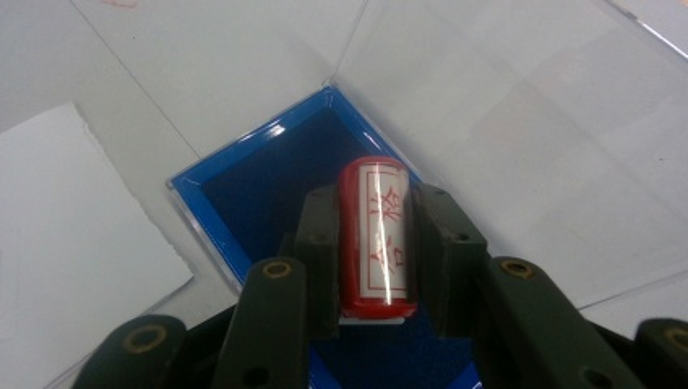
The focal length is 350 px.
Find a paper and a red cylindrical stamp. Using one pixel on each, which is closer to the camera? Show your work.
Paper: pixel (91, 265), depth ≈ 13.9 cm
Red cylindrical stamp: pixel (375, 279), depth ≈ 8.7 cm
Compare the depths: 8.7 < 13.9
Answer: red cylindrical stamp
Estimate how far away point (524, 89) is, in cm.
19.0
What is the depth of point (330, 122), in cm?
15.5
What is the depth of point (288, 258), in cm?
7.5
